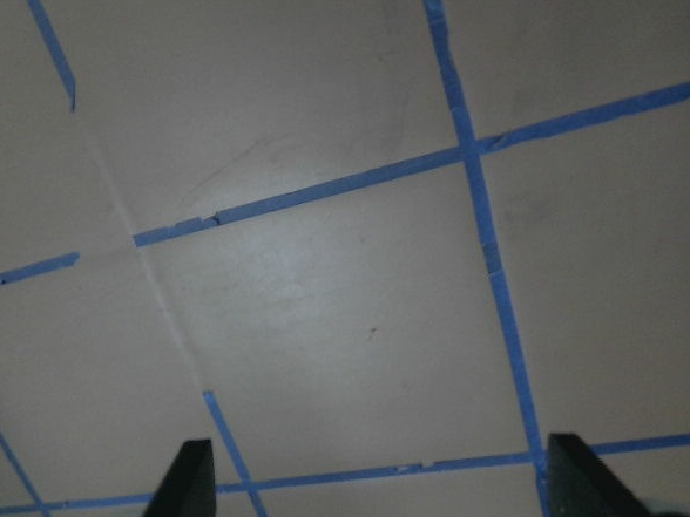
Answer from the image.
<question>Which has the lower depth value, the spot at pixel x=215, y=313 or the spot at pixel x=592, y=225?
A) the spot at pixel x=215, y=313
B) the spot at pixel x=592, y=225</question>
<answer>B) the spot at pixel x=592, y=225</answer>
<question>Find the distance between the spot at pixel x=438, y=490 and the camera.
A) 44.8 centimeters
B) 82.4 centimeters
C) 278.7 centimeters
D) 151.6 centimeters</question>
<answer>A) 44.8 centimeters</answer>
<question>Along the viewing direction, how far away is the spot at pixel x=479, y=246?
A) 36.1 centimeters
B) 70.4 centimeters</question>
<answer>A) 36.1 centimeters</answer>
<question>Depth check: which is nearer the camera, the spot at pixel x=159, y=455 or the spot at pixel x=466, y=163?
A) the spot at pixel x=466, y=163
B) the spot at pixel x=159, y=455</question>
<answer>A) the spot at pixel x=466, y=163</answer>
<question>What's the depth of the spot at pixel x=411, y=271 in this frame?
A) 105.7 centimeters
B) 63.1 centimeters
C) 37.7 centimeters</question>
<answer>C) 37.7 centimeters</answer>
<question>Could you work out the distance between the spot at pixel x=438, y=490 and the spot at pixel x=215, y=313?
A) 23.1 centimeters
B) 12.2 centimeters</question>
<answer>A) 23.1 centimeters</answer>
